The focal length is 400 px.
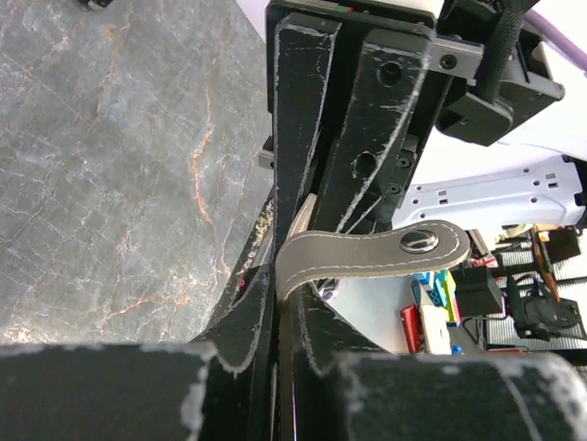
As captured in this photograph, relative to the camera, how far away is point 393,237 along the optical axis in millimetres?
110

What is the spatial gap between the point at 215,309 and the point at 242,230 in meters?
0.108

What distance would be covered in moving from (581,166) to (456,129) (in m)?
0.229

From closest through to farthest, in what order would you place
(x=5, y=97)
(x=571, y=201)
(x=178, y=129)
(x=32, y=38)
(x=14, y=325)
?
(x=14, y=325)
(x=5, y=97)
(x=32, y=38)
(x=571, y=201)
(x=178, y=129)

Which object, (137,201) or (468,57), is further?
(137,201)

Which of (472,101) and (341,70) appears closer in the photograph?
(341,70)

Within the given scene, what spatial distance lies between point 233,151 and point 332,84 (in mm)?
382

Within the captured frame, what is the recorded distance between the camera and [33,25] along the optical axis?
344 millimetres

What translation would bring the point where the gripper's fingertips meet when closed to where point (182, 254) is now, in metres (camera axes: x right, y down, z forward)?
(-0.111, 0.016, 0.264)

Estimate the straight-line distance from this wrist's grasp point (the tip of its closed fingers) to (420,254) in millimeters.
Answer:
60

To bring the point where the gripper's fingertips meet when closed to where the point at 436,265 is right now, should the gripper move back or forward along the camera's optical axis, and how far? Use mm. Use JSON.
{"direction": "back", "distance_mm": 48}

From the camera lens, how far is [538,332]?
3.488 m

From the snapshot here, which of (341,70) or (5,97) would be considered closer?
(341,70)

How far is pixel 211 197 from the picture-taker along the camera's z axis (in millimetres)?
465

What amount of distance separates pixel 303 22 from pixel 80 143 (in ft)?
0.956

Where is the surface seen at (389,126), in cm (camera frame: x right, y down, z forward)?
(3.4, -3.3, 14.1)

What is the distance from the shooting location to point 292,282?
11.5 cm

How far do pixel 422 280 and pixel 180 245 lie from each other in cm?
59.7

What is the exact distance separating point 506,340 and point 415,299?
3.408m

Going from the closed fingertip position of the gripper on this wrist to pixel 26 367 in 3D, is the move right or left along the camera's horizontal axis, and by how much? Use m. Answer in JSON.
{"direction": "left", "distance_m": 0.018}

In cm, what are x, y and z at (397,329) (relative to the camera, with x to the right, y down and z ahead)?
(19.7, 20.6, 75.2)

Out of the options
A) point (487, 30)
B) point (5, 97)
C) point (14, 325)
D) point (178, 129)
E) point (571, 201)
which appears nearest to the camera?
point (487, 30)

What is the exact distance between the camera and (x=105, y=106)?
38.2 cm

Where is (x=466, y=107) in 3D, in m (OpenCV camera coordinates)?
(0.099, -0.065, 0.230)

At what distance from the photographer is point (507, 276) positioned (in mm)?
3659

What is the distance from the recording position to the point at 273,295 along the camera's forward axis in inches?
4.58

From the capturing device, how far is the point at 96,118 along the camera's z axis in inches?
14.62
